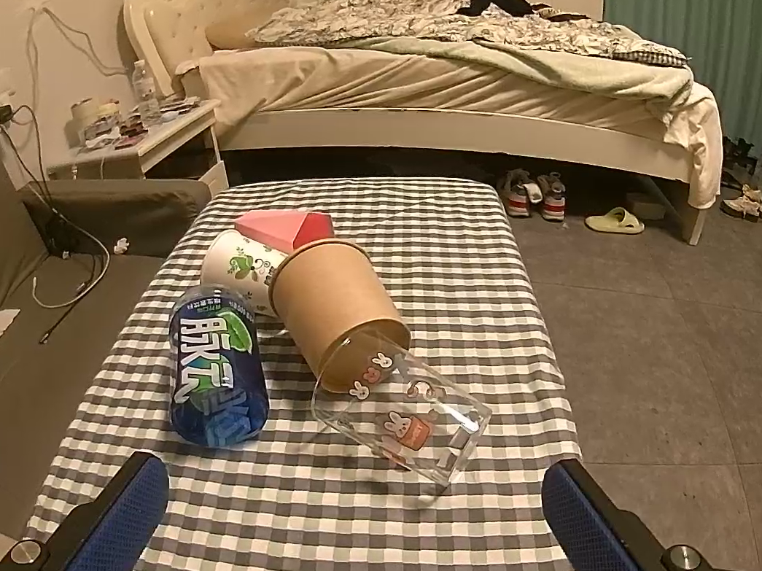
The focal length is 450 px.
Input: Taking x to grow rightward, would the offset dx = x_centre - x_object for the blue bottle at (221, 393) be positive or negative?
Output: positive
Input: If you covered the right half of this photo with your hand, would most of the white paper cup at (238, 262) still be visible?
Output: yes
Input: Rotate this image 180 degrees: would the white paper cup at (238, 262) then appear lower than the blue bottle at (221, 393)?
Output: yes
